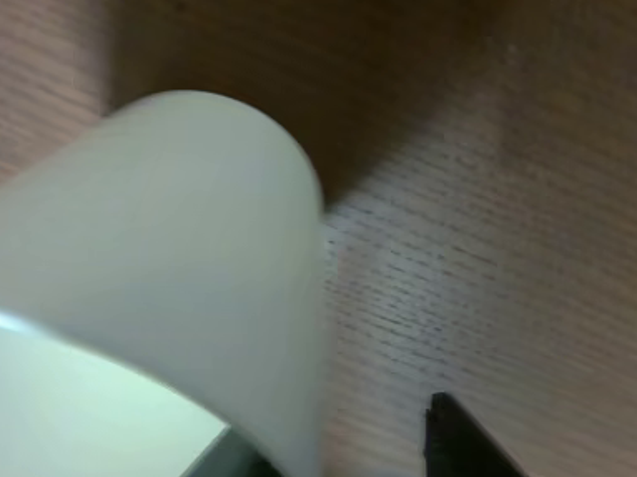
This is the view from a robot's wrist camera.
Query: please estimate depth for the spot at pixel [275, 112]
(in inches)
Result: 5
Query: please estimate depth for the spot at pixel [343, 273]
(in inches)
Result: 6
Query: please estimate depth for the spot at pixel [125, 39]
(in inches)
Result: 5
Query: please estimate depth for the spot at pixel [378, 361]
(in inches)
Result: 7
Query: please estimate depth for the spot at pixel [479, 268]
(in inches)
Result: 6
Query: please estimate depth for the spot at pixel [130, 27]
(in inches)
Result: 5
